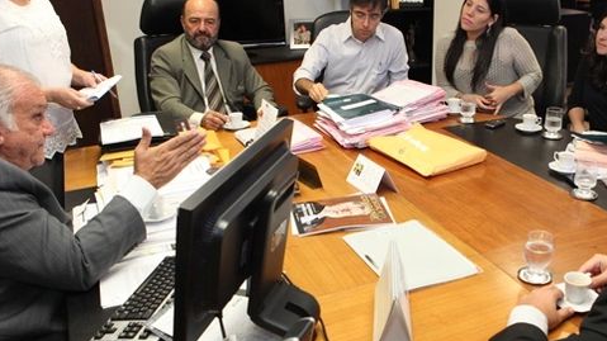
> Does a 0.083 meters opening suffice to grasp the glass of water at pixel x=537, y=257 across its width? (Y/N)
Y
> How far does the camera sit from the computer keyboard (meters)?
1.38
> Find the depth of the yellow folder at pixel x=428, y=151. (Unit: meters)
2.20
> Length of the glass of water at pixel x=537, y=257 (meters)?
0.11
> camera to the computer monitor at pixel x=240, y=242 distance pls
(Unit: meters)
1.19
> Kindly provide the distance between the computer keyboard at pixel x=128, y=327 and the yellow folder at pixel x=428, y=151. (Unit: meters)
1.12
